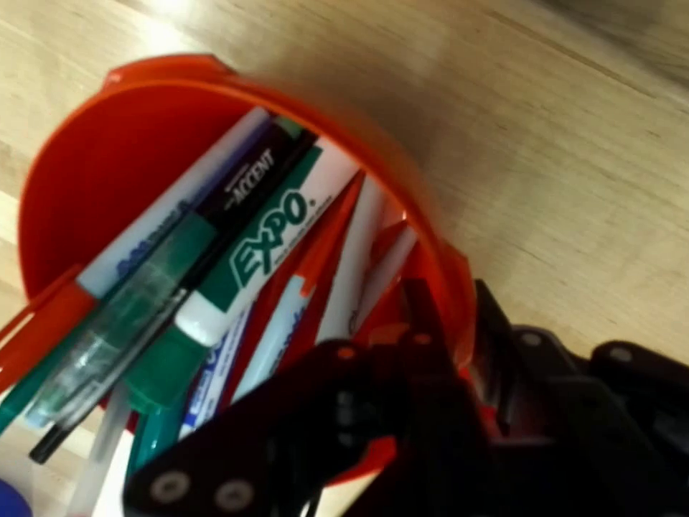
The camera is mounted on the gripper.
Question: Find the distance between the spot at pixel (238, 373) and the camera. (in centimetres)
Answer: 18.7 cm

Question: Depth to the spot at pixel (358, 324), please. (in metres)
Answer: 0.186 m

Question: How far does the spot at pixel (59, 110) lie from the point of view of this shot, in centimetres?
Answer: 22.6 cm

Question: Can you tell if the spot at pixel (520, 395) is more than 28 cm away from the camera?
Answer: no

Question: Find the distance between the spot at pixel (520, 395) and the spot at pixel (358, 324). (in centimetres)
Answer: 7.9 cm

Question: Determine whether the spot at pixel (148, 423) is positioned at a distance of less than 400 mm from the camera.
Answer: yes

